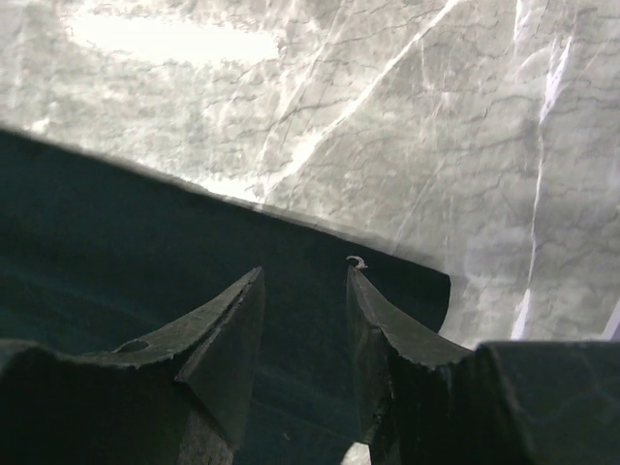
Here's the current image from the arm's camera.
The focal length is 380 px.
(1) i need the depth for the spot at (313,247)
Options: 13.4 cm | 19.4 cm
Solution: 19.4 cm
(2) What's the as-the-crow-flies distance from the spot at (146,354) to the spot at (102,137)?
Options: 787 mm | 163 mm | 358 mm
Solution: 163 mm
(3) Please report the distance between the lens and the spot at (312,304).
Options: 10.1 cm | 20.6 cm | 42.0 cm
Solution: 20.6 cm
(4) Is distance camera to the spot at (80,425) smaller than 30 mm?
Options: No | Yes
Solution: No
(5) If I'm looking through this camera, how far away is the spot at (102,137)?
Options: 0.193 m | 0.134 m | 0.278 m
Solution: 0.193 m
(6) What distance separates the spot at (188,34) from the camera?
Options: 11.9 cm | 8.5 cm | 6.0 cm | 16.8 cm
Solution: 16.8 cm
